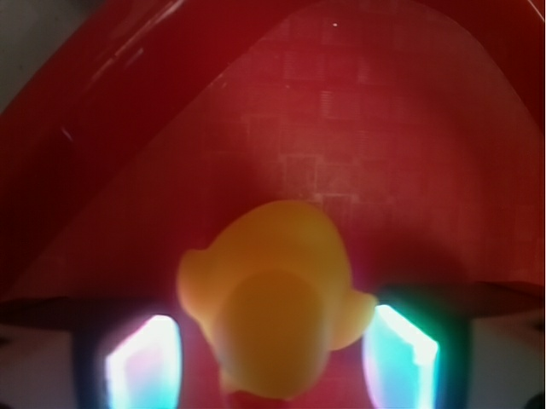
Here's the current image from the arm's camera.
**Question:** Depth reading at the spot at pixel (164, 210)? Measure in cm.
**Answer:** 6.9

**Question:** Depth reading at the spot at pixel (156, 217)? Measure in cm.
**Answer:** 6.8

**Question:** Depth reading at the spot at pixel (115, 210)? Measure in cm.
**Answer:** 6.6

**Question:** Depth reading at the spot at pixel (230, 94)? Measure in cm.
**Answer:** 6.8

**Question:** Depth reading at the spot at pixel (438, 231)? Measure in cm.
**Answer:** 7.2

**Question:** Depth reading at the spot at pixel (473, 127)? Measure in cm.
**Answer:** 7.1

**Question:** i need the depth for the spot at pixel (333, 66)
Measure in cm.
**Answer:** 6.9

**Question:** Tell me the distance between the spot at pixel (164, 210) and the spot at pixel (473, 127). Measure in cm.
**Answer:** 8.4

